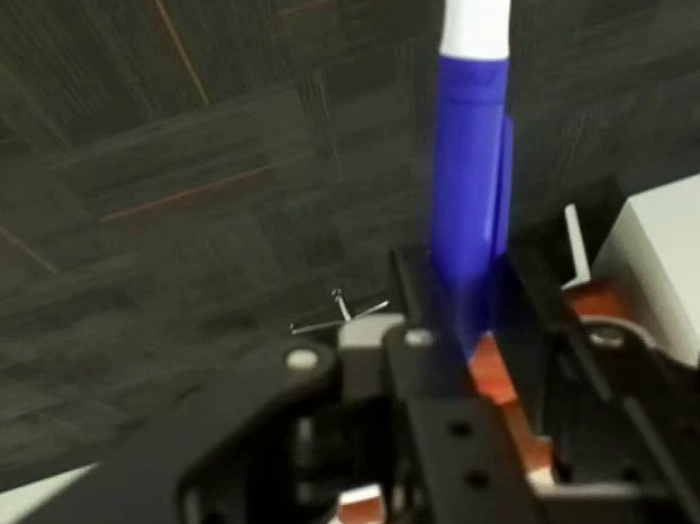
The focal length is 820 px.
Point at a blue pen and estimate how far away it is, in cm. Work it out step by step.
Pixel: (472, 122)
Endpoints: (438, 74), (507, 78)
Size in pixels = √((507 - 438)² + (78 - 74)²) = 69 px
Real size ≈ 1.2 cm
Depth = focal length · real size / size in pixels = 820 · 1.2 / 69 = 14.3 cm
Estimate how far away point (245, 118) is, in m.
2.058
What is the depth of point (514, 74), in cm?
223.5
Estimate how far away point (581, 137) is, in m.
2.736
